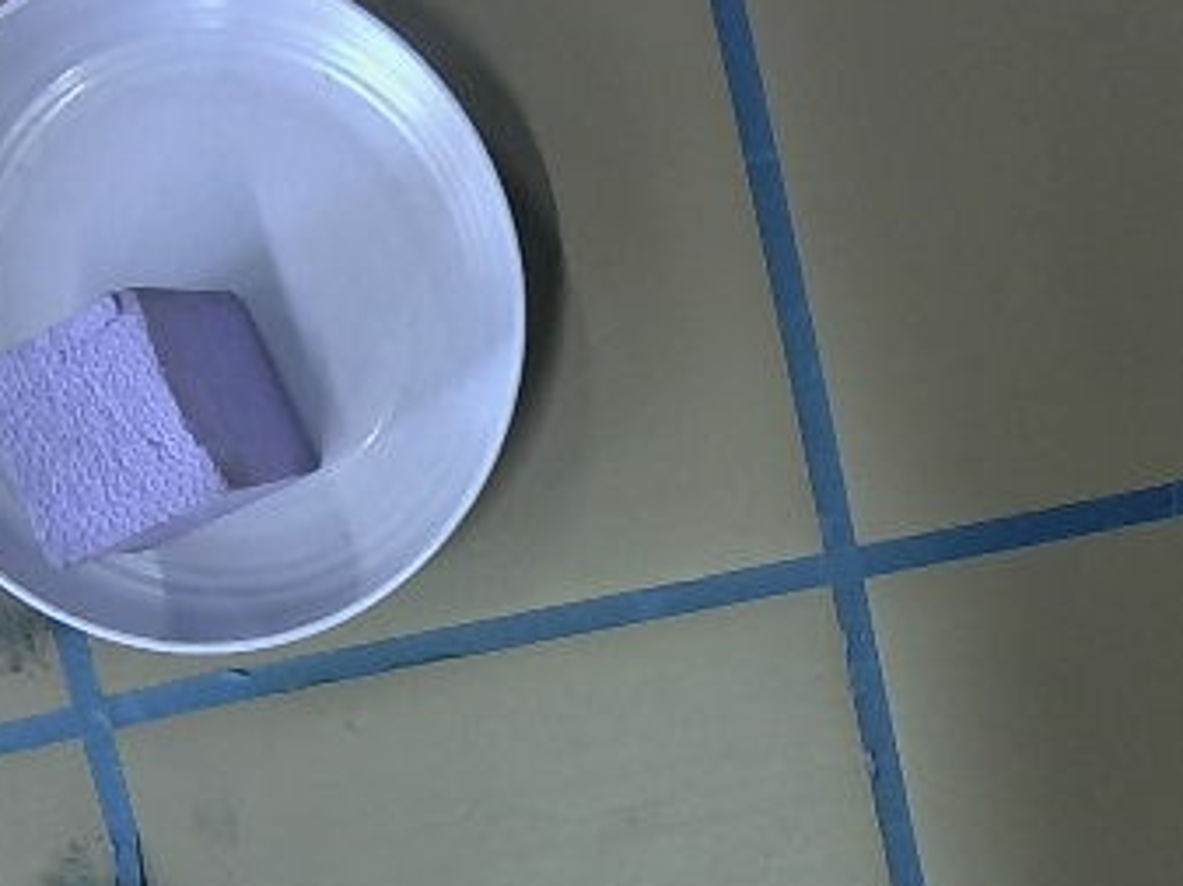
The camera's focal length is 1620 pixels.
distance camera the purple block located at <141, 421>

420 mm from the camera.

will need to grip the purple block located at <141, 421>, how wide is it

77 mm wide.

